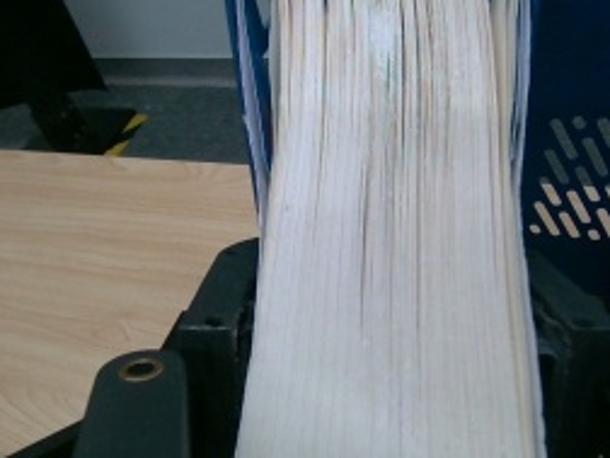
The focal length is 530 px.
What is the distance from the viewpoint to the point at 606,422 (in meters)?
0.07

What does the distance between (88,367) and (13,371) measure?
2.31 inches

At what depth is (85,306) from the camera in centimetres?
41.0

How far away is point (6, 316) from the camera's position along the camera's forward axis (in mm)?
418

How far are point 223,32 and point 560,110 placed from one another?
149.7 cm

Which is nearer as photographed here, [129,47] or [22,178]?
[22,178]

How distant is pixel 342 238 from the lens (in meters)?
0.08

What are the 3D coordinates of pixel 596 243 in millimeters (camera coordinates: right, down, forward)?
(169, 8, 295)

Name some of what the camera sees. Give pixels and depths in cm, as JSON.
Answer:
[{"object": "thick book", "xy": [398, 197], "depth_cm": 8.6}]

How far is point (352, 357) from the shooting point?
7.4cm

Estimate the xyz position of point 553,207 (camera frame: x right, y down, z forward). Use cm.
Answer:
(13.9, -1.2, 28.7)

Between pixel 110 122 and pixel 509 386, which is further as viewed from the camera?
pixel 110 122

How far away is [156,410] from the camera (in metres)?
0.06

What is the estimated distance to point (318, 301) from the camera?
79 mm

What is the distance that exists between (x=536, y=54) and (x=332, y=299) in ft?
0.64

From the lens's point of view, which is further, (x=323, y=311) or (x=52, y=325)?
(x=52, y=325)

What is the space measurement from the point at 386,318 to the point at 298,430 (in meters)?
0.02

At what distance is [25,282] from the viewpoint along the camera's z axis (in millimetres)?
440
